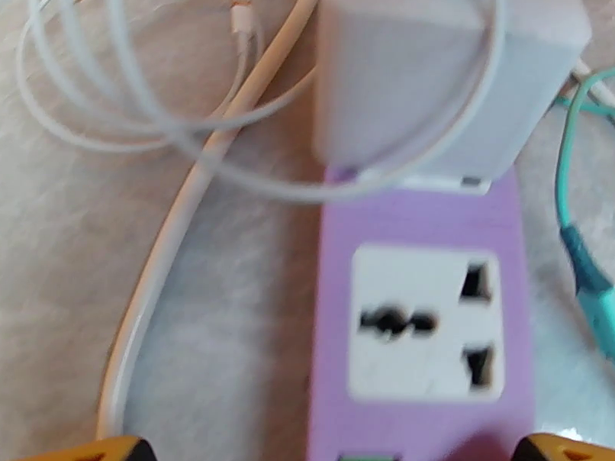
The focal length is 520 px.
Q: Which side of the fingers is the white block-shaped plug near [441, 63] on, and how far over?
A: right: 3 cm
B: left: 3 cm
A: A
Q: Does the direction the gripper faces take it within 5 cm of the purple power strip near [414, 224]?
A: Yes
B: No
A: A
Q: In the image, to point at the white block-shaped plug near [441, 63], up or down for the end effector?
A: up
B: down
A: A
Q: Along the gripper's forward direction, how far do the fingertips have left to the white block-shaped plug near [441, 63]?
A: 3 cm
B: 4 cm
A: A
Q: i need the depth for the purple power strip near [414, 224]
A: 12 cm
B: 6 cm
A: A
